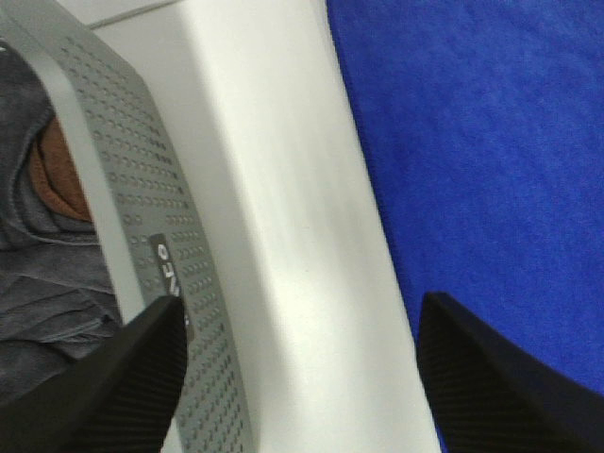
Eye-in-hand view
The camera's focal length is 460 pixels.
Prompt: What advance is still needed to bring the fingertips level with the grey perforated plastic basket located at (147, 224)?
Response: ~101 millimetres.

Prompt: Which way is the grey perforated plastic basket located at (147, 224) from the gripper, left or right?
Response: Left.

